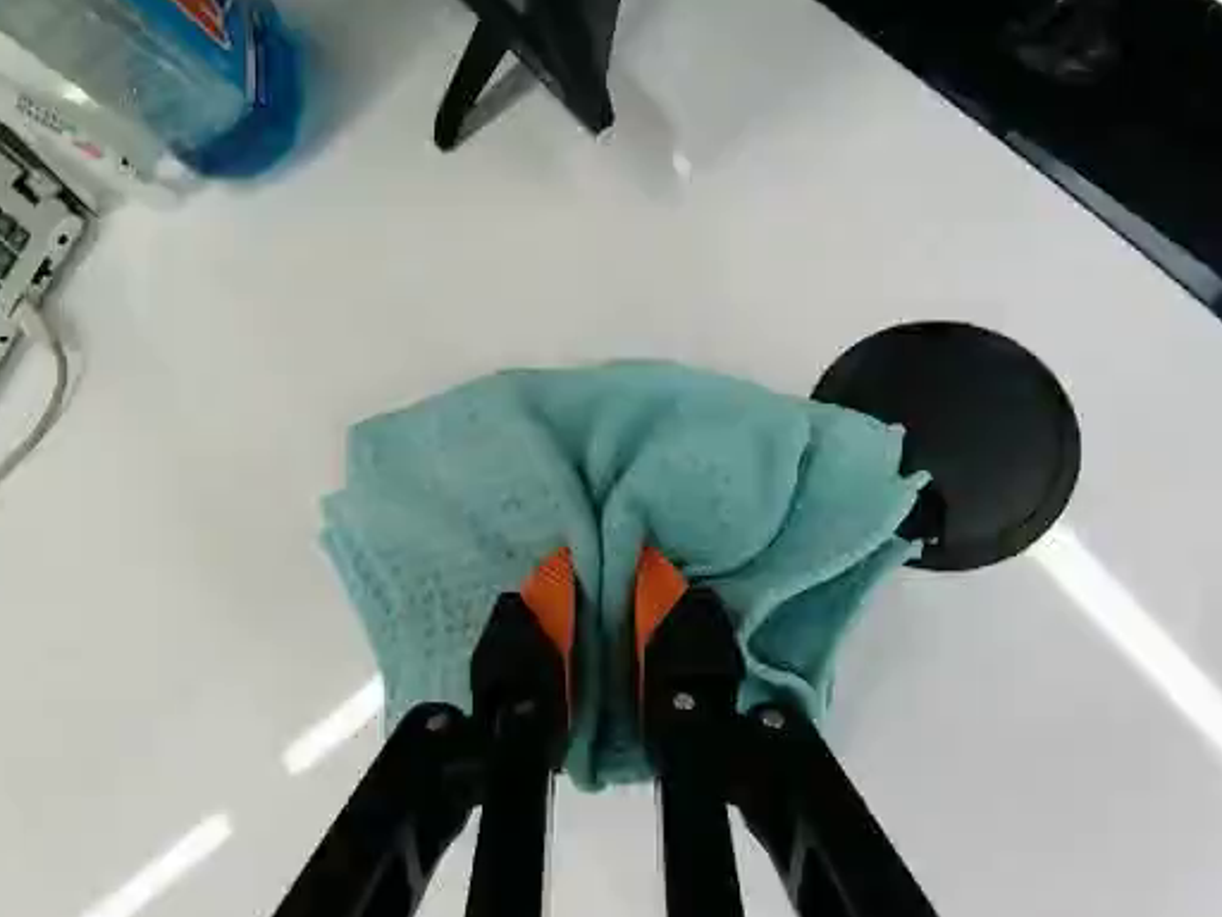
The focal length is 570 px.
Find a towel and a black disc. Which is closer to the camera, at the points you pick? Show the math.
Towel: pixel (721, 447), depth ~ 16.2 cm
Black disc: pixel (967, 438), depth ~ 19.7 cm
Depths: 16.2 < 19.7
Closer to the camera: towel
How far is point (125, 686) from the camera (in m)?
0.260
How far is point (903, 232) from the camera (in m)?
0.211
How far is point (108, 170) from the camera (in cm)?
26.6
